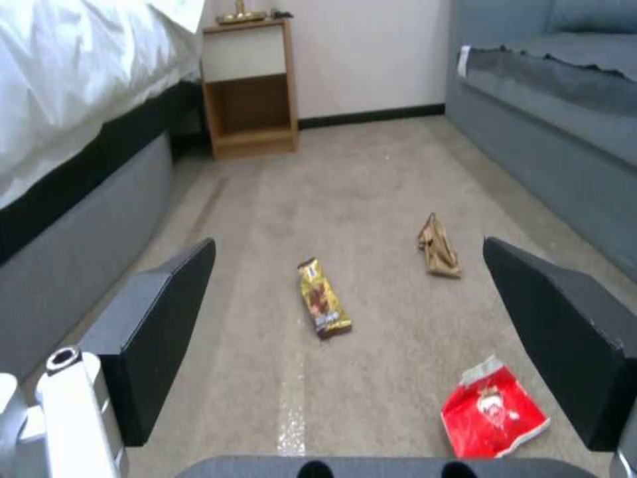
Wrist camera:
Operator: Given the crumpled tan wrapper located at (438, 247) and the flat red snack packet, return the one closer to the camera.
Robot: flat red snack packet
Operator: Before I do anything, I need to know how wide the crumpled tan wrapper located at (438, 247) is. Answer in centimeters. Just the number.
Robot: 6.3
Operator: how long the crumpled tan wrapper located at (438, 247) is? Answer in centimeters. Just the number.
Robot: 14.3
Operator: how far the gold-brown bar wrapper located at (324, 307) from the crumpled tan wrapper located at (438, 247)
Answer in centimeters. Just the number.
Robot: 30.9
Operator: From this vantage point, how far off is the gold-brown bar wrapper located at (324, 307)? Answer in centimeters. Just the number.
Robot: 69.3
